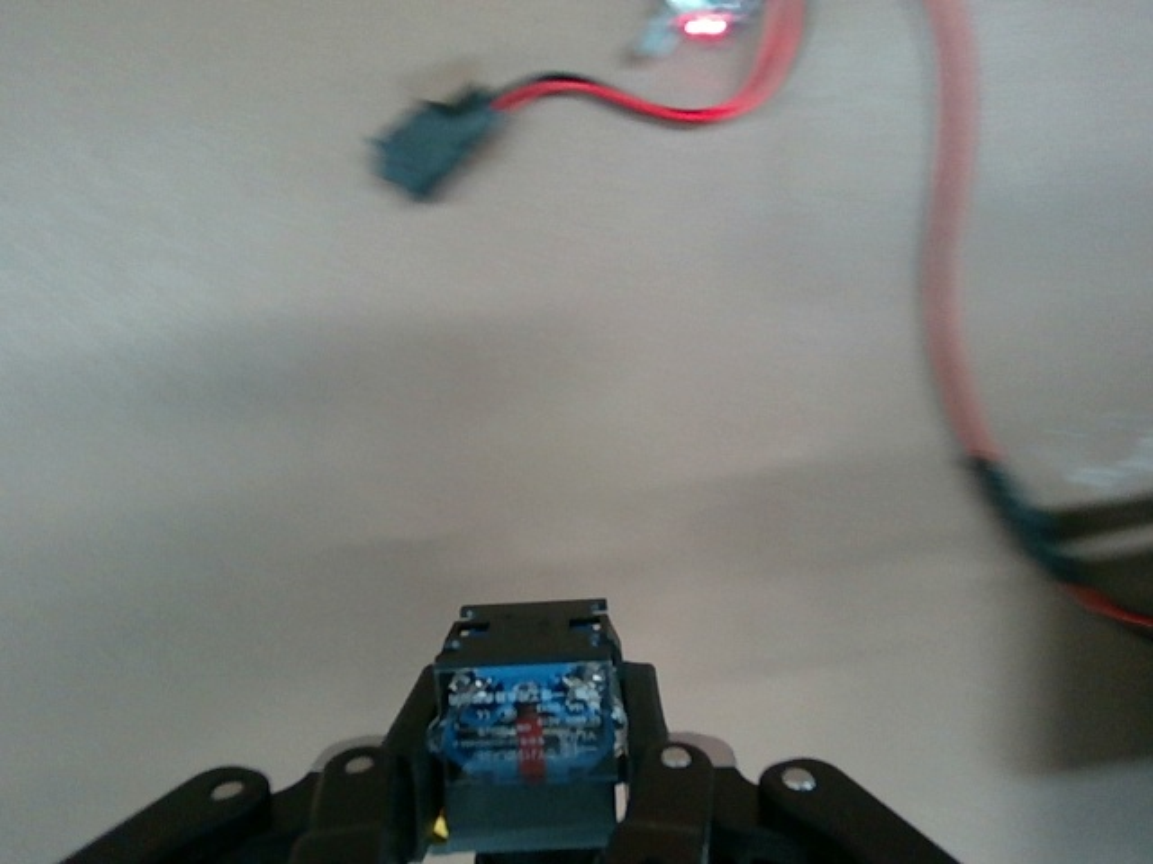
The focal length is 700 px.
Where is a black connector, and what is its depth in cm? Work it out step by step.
Pixel: (438, 135)
Opposite edges: (389, 181), (476, 90)
Size in pixels = √((476 − 389)² + (181 − 90)²) = 126 px
Real size ≈ 3.6 cm
Distance = focal length × real size ÷ size in pixels = 700 × 3.6 ÷ 126 = 20.0 cm
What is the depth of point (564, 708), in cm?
13.0
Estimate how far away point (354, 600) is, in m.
0.250
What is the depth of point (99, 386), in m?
0.227
